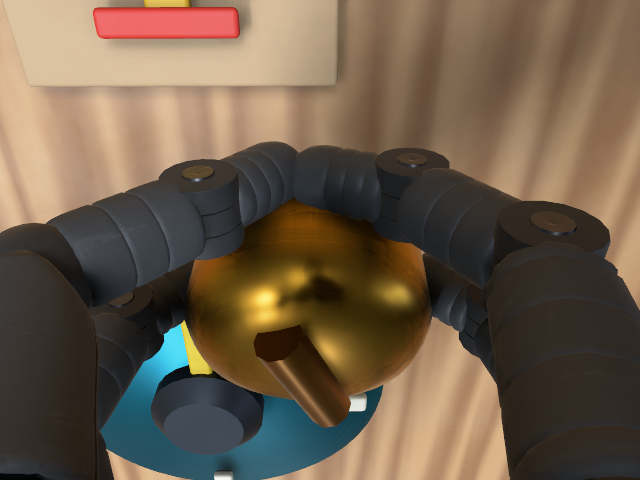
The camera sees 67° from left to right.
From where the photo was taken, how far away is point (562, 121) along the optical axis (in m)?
0.204

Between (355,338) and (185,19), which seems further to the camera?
(185,19)

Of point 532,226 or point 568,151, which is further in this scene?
point 568,151

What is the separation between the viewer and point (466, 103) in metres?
0.199

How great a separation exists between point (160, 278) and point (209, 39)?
0.096m

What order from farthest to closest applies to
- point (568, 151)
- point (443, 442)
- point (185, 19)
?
point (443, 442), point (568, 151), point (185, 19)

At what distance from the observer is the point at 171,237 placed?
9.0 centimetres

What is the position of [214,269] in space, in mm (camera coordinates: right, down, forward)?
(-24, 7, 112)

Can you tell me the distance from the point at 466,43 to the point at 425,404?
8.24 inches

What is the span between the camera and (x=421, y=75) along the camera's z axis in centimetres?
19.3

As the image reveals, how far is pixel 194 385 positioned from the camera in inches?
8.34

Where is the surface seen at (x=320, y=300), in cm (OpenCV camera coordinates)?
(0.0, 1.3, 10.6)

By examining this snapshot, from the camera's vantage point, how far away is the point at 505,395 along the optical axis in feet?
0.197

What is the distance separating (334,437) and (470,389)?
0.297ft

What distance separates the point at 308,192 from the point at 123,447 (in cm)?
22.0

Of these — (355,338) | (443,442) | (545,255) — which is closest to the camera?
(545,255)

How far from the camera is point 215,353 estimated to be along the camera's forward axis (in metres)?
0.122

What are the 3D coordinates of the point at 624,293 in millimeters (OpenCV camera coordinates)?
(42, 7, 67)

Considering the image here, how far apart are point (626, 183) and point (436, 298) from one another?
0.144 meters

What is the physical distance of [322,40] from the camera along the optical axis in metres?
0.178

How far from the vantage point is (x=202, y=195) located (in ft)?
0.308

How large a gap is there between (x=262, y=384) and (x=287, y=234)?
4.5 centimetres

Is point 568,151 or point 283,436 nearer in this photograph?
point 568,151
